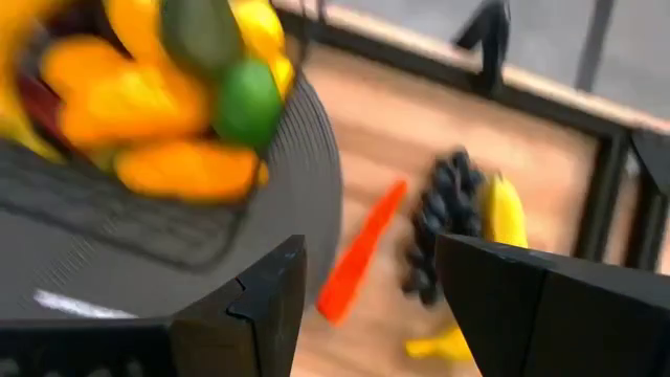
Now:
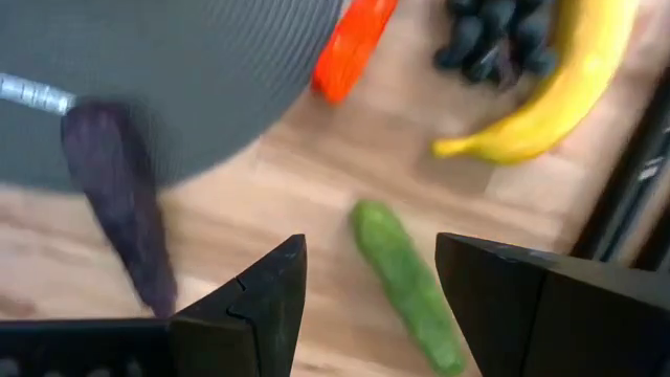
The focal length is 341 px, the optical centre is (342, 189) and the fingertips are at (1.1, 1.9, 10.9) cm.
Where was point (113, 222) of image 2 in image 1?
out of view
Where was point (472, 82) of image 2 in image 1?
[428, 302]
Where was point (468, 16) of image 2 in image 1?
[419, 266]
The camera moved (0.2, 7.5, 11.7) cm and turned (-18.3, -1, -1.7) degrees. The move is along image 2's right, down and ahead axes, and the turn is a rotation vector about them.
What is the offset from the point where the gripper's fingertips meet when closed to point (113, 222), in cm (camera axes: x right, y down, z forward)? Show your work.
Match in image 1: out of view, so can't triangulate
Depth ≈ 21.3 cm
Right of the camera ≈ -14.5 cm
Down from the camera ≈ 2.1 cm
From the fingertips = (right, down, depth) - fingertips = (-14.5, 2.1, 21.3) - (1.1, 1.9, 10.9) = (-15.6, 0.2, 10.4) cm
If I closed now, would that point be between the fingertips? no
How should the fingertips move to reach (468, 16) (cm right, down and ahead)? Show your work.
Match in image 1: (419, 266)
Lens distortion: small
With the camera's turn undone = (419, 266) rotated by (18.3, 1, 1.7) degrees = (423, 158)
Parallax in y = 158 - 16 = 142 px
Pixels from centre = 158 - 189 = -31 px
Depth = (focal length × move down - pixels from centre × move ahead) / parallax = (341 × 7.5 - (-31) × 11.7) / 142 = (2557.5 - (-362.7)) / 142 = 2920.2 / 142 = 20.6 cm
Right of the camera ≈ 7.7 cm
Down from the camera ≈ -10.6 cm
From the fingertips = (right, down, depth) - fingertips = (7.7, -10.6, 20.6) - (1.1, 1.9, 10.9) = (6.6, -12.5, 9.7) cm
If I closed now, would that point be between the fingertips? no
